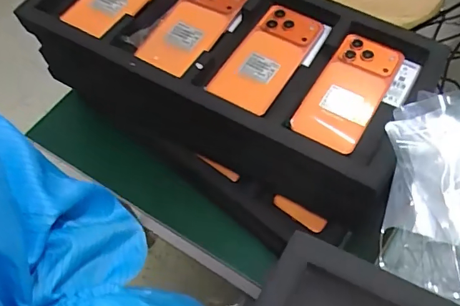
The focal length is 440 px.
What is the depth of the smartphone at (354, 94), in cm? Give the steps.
Opposite edges: (378, 43), (319, 143)
True size parallel to the image plane ≈ 13.4 cm
Apparent size = sqrt((378 - 319)^2 + (143 - 43)^2) = 116 px
Distance from the camera = focal length * true size / apparent size = 440 * 13.4 / 116 = 50.8 cm
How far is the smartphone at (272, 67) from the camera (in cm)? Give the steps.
Opposite edges: (299, 14), (233, 104)
True size parallel to the image plane ≈ 13.4 cm
Apparent size = sqrt((299 - 233)^2 + (104 - 14)^2) = 112 px
Distance from the camera = focal length * true size / apparent size = 440 * 13.4 / 112 = 52.6 cm
